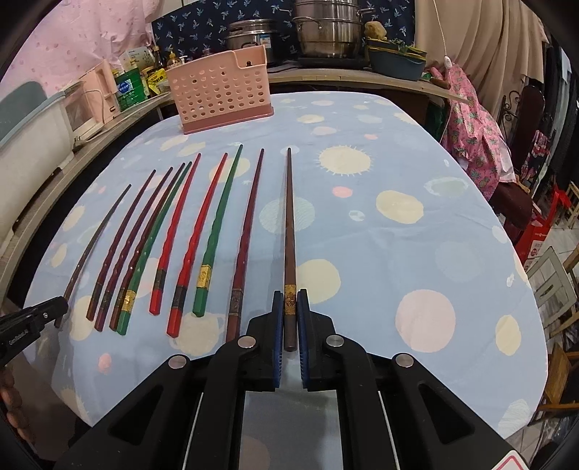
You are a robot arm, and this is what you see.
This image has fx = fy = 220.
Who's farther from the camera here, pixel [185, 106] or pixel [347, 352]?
pixel [185, 106]

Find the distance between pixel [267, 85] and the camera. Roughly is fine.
335mm

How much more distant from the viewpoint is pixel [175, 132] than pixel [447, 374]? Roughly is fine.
303mm

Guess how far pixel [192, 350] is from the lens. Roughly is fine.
127mm

